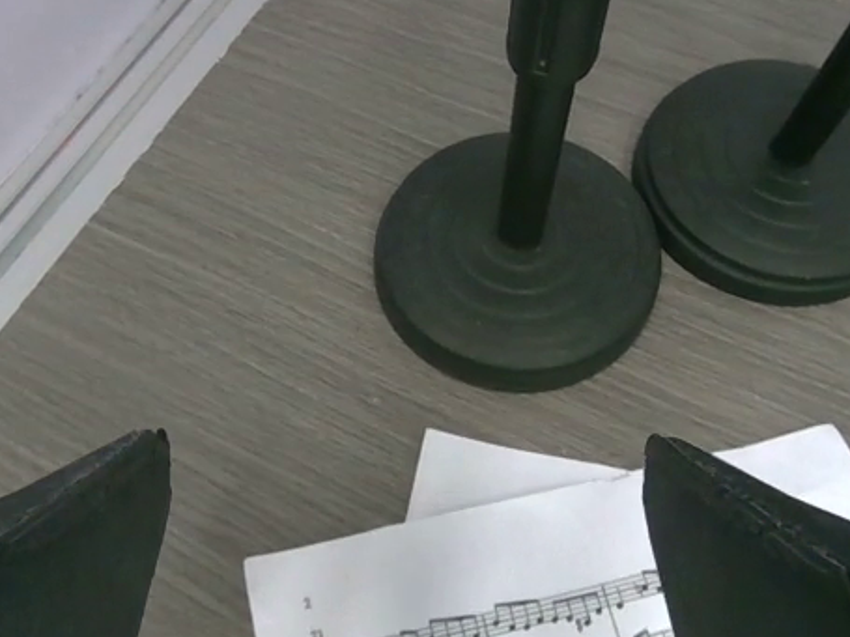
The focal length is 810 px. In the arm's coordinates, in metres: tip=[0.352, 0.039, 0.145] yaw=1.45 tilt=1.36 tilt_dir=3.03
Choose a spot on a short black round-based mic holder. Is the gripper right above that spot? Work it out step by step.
Short black round-based mic holder: at (514, 238)
Going straight down, the gripper lands at: (410, 595)
Error right in the picture ≈ 0.037 m
Error up in the picture ≈ 0.122 m
Picture right, in the arm's axes = (cos(yaw), sin(yaw)) = (cos(1.45), sin(1.45)) = (0.121, 0.993)
Picture up, in the arm's axes = (-sin(yaw), cos(yaw)) = (-0.993, 0.121)
Move = error right × picture right + error up × picture up = 0.037 × (0.121, 0.993) + 0.122 × (-0.993, 0.121) = (-0.117, 0.052) m
New position = tip + move = (0.352, 0.039) + (-0.117, 0.052) = (0.235, 0.091) m
Length of the move = √((-0.117)² + 0.052²) = 0.128 m
Lined up (within 0.02 m)? 0.128 ≥ 0.02, so no
